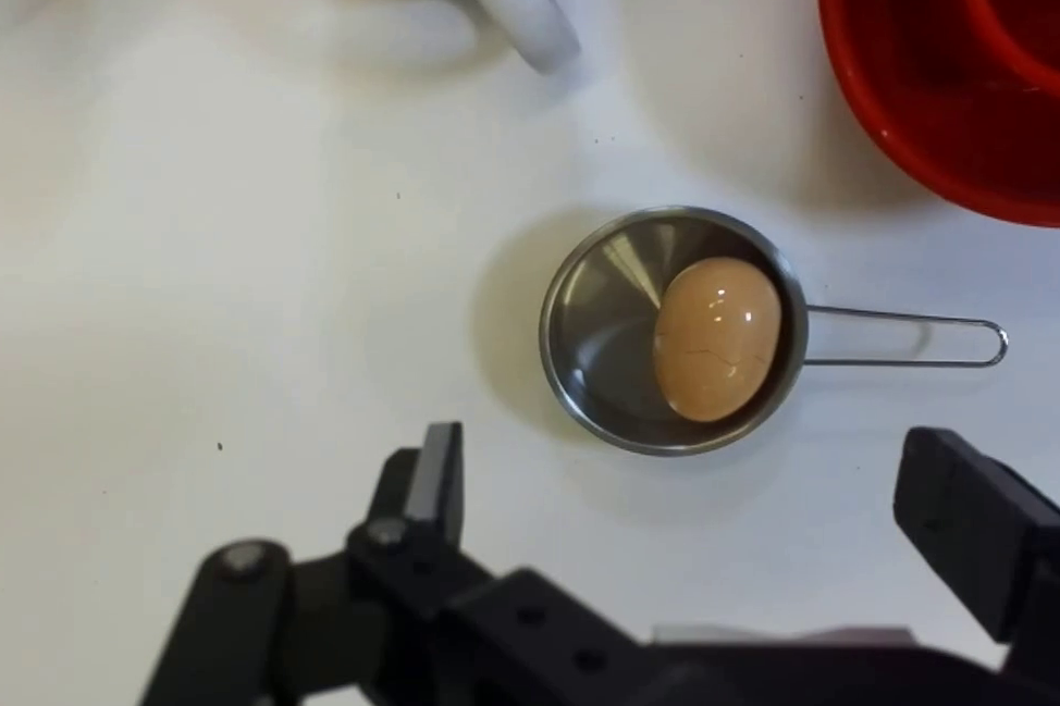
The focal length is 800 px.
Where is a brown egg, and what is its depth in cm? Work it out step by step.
Position in the image: (723, 306)
Edge pixels: (700, 421), (730, 258)
Size in pixels = √((730 - 700)² + (421 - 258)²) = 166 px
True size ≈ 6.0 cm
Distance = focal length × true size / size in pixels = 800 × 6.0 / 166 = 28.9 cm
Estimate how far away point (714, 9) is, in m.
0.284
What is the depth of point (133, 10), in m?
0.311
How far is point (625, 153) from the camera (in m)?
0.304
